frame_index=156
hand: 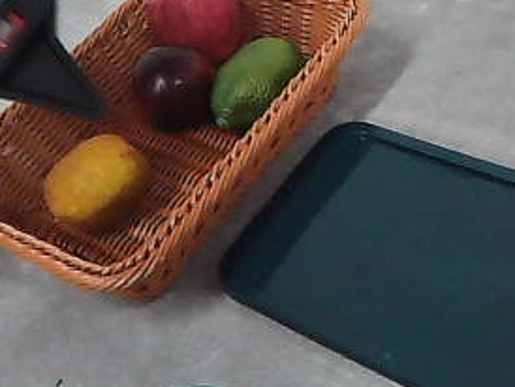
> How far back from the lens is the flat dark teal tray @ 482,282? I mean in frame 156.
around 0.488 m
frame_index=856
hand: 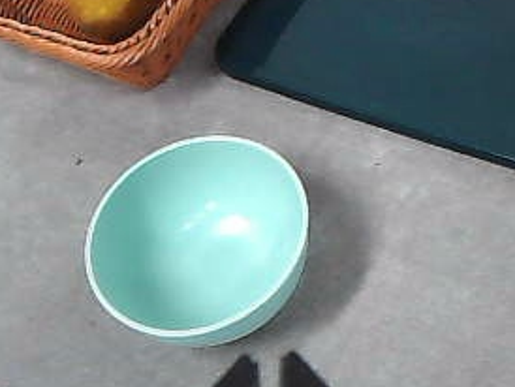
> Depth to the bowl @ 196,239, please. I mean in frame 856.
around 0.484 m
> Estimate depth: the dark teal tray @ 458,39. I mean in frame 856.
around 0.531 m
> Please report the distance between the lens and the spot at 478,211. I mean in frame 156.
around 0.523 m
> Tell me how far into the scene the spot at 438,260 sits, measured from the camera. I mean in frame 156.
around 0.506 m
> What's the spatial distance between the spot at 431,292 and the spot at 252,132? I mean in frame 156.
around 0.147 m
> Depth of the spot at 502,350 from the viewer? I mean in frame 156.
around 0.457 m
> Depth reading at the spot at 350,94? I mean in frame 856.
around 0.528 m
